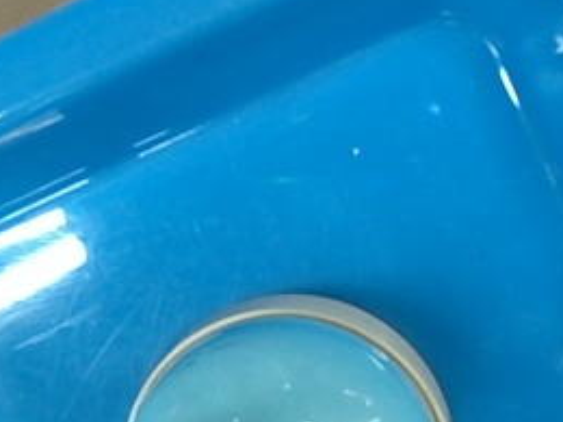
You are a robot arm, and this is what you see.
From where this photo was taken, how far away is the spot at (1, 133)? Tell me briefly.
The spot at (1, 133) has a depth from the camera of 14.1 centimeters.
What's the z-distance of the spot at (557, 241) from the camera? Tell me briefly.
The range from the camera to the spot at (557, 241) is 16.0 centimeters.
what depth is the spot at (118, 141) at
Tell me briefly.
From the viewpoint of this photo, the spot at (118, 141) is 16.3 centimeters away.
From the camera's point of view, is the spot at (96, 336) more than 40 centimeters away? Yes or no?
No.
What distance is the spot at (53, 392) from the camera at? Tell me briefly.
The spot at (53, 392) has a depth from the camera of 17.9 centimeters.
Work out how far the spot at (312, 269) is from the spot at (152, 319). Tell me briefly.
A string stretched from the spot at (312, 269) to the spot at (152, 319) would measure 3.5 centimeters.
